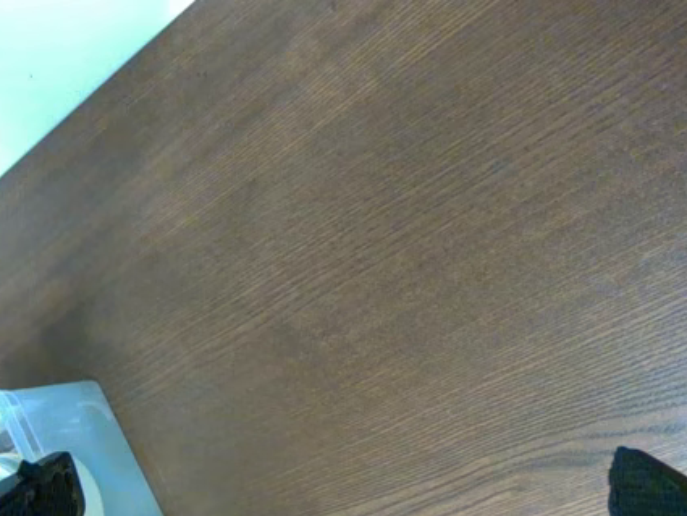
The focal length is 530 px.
1. lateral delta fingertips to the container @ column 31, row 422
Use centimeters.
left 21.2
2. Going 13cm along the direction the fingers point: short of the container still?
Yes
